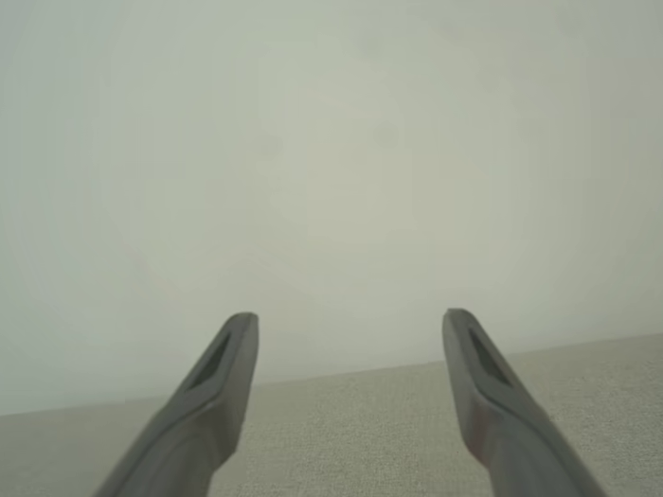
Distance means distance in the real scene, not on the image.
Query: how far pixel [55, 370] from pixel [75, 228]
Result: 9.8 inches
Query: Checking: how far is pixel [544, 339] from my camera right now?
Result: 23.6 inches
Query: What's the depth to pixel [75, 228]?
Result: 27.6 inches
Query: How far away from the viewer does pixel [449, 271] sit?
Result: 23.9 inches
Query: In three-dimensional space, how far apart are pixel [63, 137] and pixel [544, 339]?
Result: 27.8 inches
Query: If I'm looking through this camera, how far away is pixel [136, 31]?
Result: 24.6 inches
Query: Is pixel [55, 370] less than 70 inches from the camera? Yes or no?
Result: yes
